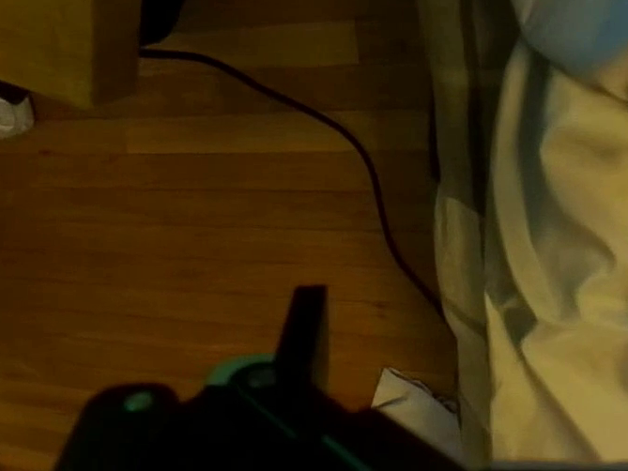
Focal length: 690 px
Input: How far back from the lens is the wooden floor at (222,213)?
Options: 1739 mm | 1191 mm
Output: 1191 mm
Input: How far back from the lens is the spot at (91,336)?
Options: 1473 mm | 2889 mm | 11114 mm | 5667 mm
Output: 1473 mm
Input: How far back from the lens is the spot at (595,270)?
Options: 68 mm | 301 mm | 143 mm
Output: 301 mm
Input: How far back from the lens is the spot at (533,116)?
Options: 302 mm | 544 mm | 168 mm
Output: 302 mm
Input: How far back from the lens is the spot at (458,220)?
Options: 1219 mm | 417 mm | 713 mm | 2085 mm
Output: 417 mm
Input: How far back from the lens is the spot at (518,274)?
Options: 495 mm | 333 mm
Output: 333 mm
